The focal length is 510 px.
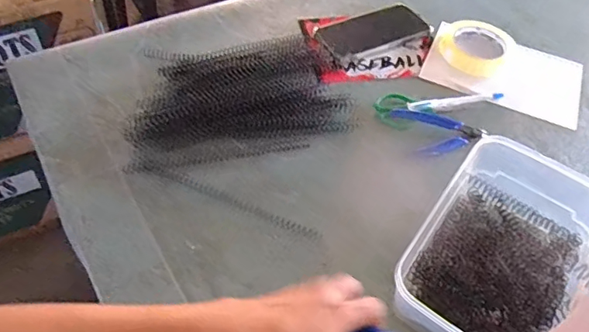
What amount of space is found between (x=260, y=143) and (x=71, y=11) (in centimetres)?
65.9

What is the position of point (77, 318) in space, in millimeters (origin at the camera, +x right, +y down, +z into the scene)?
(-138, 97, 322)

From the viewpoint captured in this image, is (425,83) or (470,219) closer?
(470,219)

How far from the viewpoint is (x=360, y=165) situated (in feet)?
1.968

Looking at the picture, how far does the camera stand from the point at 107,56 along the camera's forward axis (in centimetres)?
69.8

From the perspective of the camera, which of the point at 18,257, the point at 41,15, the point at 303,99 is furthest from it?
the point at 18,257

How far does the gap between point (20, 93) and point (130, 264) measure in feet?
1.002

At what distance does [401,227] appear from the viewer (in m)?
0.544

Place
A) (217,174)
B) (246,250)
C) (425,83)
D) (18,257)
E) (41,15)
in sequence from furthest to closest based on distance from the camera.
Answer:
(18,257), (41,15), (425,83), (217,174), (246,250)

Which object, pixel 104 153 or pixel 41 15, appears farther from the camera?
pixel 41 15

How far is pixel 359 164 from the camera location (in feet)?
1.969

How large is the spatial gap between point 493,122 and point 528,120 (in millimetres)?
53

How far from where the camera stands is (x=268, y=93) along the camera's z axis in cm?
62.9

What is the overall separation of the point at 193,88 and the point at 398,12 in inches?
14.92

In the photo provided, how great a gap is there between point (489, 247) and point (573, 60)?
41.4 centimetres

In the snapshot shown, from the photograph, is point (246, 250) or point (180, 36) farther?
point (180, 36)

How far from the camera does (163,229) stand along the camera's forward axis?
0.516 metres

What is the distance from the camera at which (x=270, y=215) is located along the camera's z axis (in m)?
0.542

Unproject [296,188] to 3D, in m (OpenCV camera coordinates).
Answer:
(0.002, 0.025, 0.569)

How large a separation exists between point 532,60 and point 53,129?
66.0 centimetres

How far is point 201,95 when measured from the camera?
63.0 cm

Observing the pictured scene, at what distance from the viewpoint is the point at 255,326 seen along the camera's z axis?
349 mm

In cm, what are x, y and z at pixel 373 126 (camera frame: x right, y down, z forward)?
(10.0, -5.0, 63.9)
